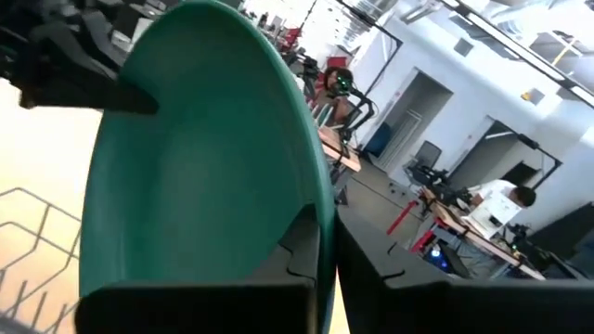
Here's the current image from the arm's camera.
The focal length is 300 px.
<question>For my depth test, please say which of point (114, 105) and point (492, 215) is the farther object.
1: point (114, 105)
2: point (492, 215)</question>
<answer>2: point (492, 215)</answer>
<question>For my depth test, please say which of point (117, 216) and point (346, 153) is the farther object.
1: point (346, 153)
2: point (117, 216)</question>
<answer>1: point (346, 153)</answer>
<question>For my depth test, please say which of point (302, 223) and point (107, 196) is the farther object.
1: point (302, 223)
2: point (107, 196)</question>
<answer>2: point (107, 196)</answer>
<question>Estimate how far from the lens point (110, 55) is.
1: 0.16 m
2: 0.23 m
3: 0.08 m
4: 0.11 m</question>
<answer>2: 0.23 m</answer>
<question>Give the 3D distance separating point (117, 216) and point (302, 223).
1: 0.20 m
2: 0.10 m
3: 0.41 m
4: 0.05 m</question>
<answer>1: 0.20 m</answer>
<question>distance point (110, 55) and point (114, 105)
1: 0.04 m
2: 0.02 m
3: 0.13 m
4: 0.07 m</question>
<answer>1: 0.04 m</answer>
